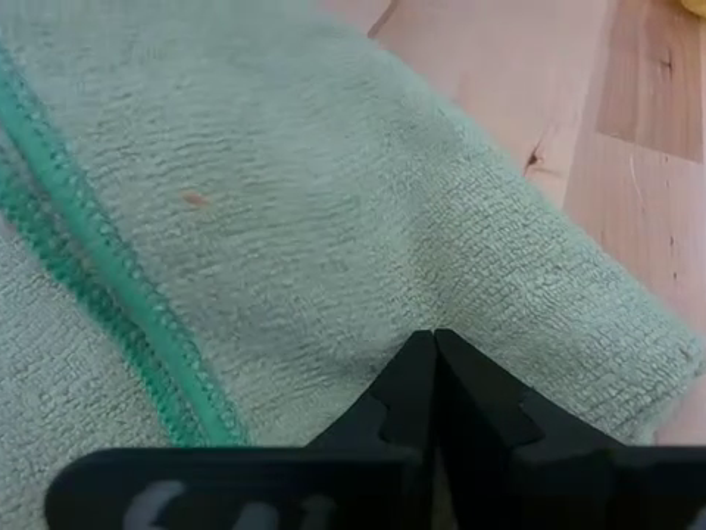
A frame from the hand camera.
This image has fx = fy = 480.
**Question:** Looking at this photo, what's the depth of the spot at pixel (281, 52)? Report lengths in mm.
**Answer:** It's roughly 139 millimetres from the lens.

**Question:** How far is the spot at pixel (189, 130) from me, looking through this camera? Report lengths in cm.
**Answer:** It's roughly 12.6 centimetres from the lens.

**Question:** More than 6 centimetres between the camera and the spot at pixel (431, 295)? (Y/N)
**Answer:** Y

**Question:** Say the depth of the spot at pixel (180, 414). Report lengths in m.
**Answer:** Somewhere near 0.100 metres.

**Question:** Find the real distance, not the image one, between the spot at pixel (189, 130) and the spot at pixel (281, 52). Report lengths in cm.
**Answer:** Straight line: 3.6 centimetres.

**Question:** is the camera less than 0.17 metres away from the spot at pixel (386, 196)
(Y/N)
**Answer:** Y

